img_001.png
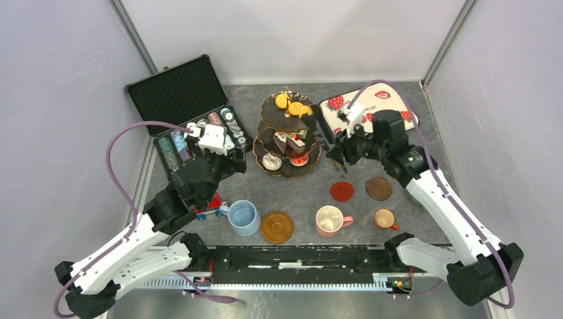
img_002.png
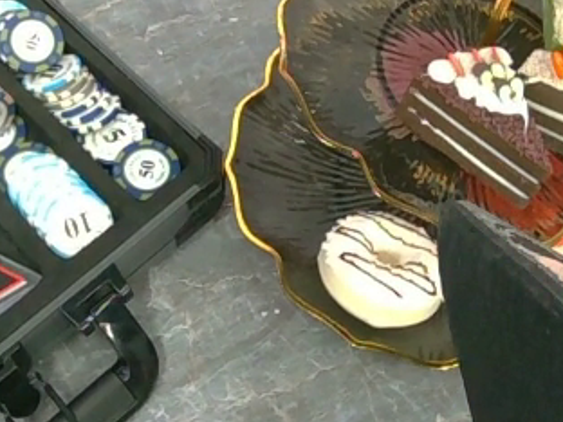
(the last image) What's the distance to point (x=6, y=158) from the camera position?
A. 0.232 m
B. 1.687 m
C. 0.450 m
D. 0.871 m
C.
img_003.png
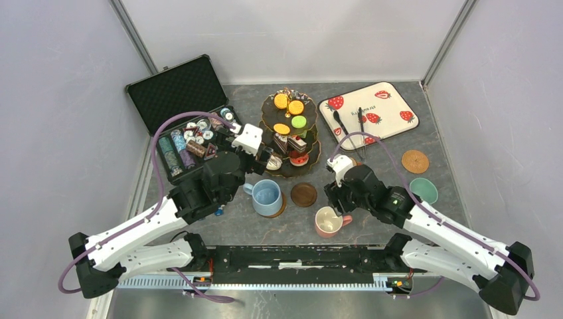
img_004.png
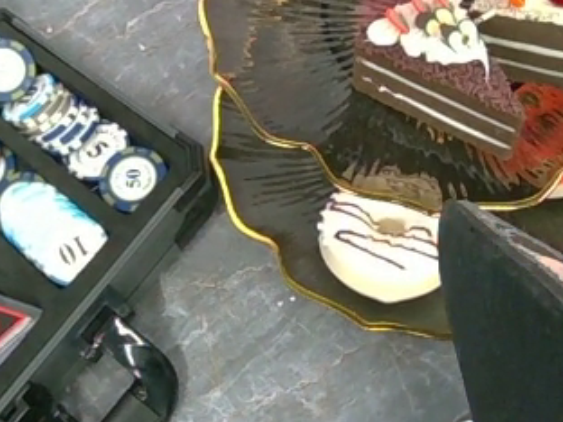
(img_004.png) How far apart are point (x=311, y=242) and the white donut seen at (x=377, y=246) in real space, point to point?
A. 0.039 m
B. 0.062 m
A.
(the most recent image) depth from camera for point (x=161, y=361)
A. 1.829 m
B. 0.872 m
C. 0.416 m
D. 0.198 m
C.
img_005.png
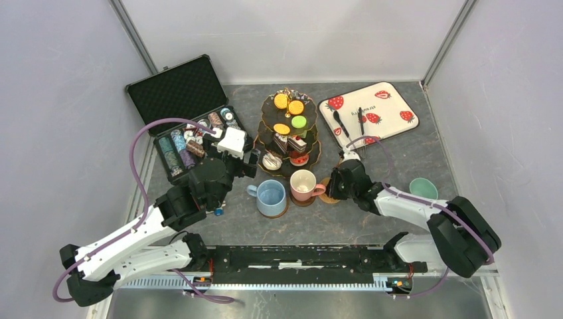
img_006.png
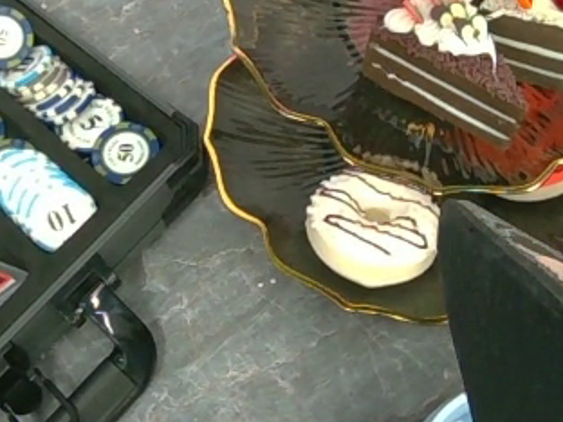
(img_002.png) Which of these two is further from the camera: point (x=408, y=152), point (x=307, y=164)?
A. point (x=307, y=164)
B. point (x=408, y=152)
A.
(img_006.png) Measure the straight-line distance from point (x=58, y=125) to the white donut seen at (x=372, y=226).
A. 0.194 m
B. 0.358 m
A.
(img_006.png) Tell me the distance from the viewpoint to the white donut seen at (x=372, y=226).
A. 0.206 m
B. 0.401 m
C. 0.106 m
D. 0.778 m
B.
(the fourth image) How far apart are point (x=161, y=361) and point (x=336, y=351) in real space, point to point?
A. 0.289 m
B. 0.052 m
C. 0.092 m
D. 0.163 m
C.
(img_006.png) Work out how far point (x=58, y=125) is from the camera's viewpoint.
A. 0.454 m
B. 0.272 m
A.
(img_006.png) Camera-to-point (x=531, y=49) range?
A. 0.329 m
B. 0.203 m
A.
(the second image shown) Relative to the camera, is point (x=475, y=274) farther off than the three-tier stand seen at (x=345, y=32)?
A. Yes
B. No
B.
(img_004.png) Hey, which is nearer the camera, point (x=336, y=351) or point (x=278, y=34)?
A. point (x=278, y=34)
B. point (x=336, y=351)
A.
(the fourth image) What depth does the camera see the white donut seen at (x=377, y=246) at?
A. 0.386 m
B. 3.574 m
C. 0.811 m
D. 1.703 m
A.
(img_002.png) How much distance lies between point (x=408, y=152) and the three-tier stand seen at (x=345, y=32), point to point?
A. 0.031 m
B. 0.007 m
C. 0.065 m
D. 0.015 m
C.
